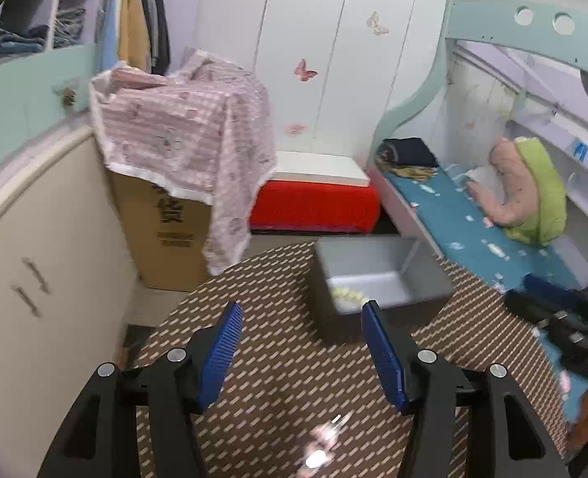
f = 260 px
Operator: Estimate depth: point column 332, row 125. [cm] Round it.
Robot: Approximately 141 cm
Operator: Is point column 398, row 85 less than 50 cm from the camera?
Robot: No
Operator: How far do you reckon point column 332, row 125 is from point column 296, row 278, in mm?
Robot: Approximately 1332 mm
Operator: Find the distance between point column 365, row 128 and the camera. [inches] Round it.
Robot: Approximately 57 in
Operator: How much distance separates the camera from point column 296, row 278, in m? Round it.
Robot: Approximately 0.32 m
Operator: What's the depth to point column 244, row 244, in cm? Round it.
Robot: Approximately 83 cm
